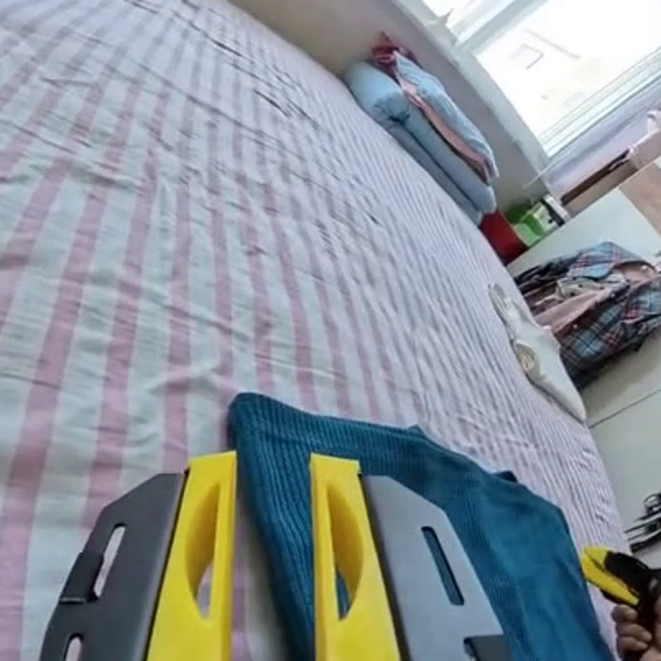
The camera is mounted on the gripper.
- Find the depth of the point at (140, 219).
- 45.9 cm
- Find the depth of the point at (74, 387).
- 28.3 cm
- Find the depth of the point at (36, 625).
- 16.9 cm
- Find the depth of the point at (258, 326).
- 48.7 cm
- Find the depth of the point at (630, 254).
- 258.4 cm
